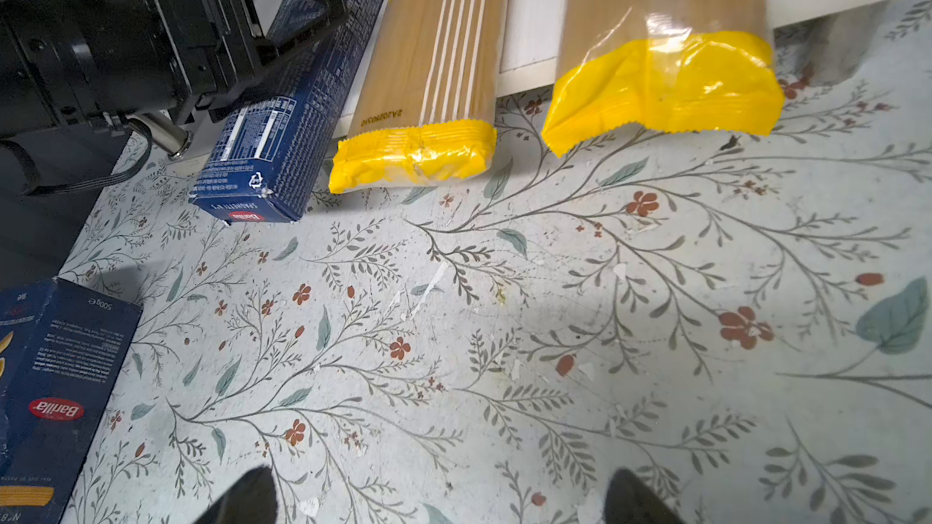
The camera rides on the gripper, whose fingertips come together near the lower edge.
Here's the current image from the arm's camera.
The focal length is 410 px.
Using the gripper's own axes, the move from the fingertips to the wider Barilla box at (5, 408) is 332 mm left, 141 mm down and 163 mm forward.
